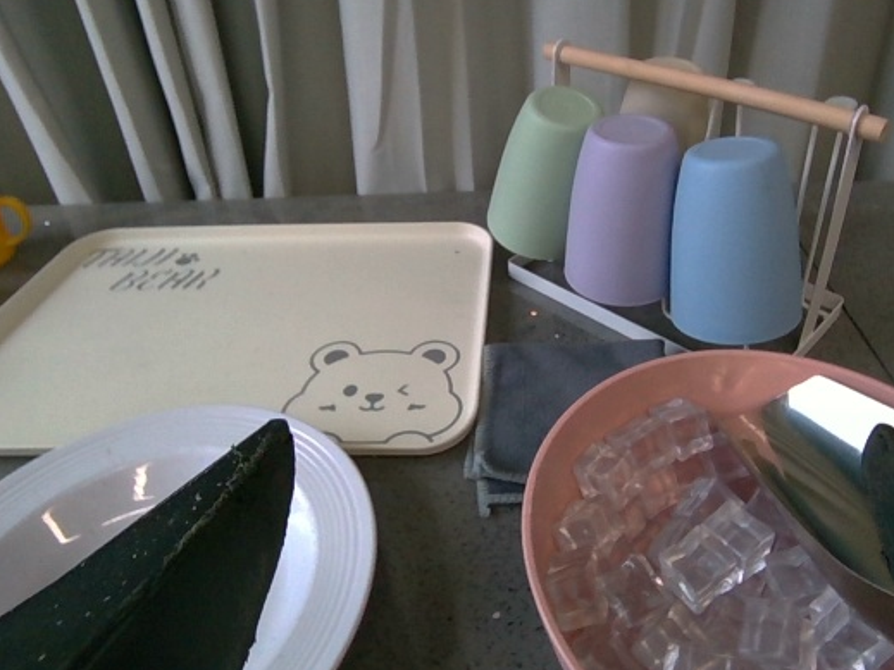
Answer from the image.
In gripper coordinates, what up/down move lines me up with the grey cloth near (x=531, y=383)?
Down by 199 mm.
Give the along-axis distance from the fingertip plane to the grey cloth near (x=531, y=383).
269 mm.
